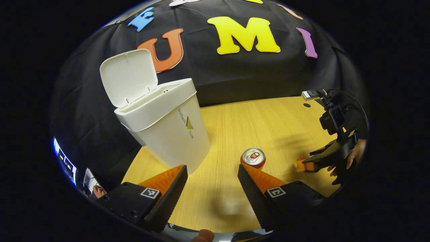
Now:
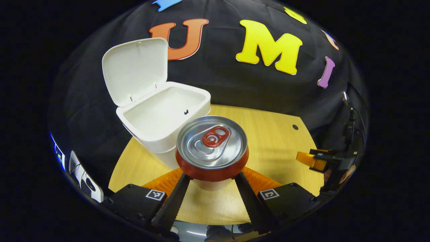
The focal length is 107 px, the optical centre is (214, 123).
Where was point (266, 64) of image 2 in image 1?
[248, 49]
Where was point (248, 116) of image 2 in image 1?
[253, 107]
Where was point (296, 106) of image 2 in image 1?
[299, 84]
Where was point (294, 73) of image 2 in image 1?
[278, 50]
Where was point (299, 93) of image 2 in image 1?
[295, 69]
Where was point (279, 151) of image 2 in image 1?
[297, 132]
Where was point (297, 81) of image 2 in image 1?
[285, 58]
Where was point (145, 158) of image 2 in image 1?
[152, 163]
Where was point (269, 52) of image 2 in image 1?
[245, 38]
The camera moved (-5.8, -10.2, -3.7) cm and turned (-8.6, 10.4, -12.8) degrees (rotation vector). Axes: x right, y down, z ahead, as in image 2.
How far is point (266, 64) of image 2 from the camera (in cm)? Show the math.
Same point in image 1: (248, 49)
Lens distortion: too large to triangulate
Depth ≈ 38.8 cm
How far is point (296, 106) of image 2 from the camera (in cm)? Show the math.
Same point in image 1: (299, 84)
Lens distortion: too large to triangulate
Depth ≈ 55.6 cm
